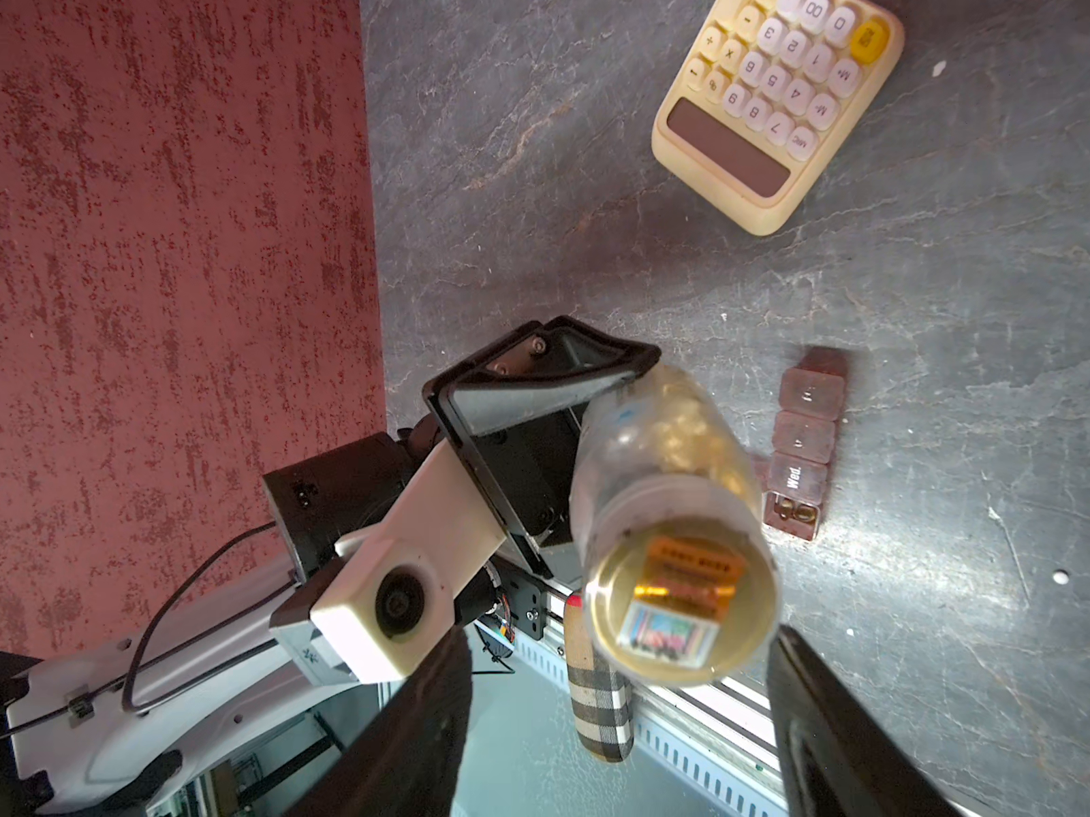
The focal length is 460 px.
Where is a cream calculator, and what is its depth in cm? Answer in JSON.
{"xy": [785, 72], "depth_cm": 29.0}
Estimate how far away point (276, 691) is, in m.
0.337
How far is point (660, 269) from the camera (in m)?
0.391
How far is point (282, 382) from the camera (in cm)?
64.6
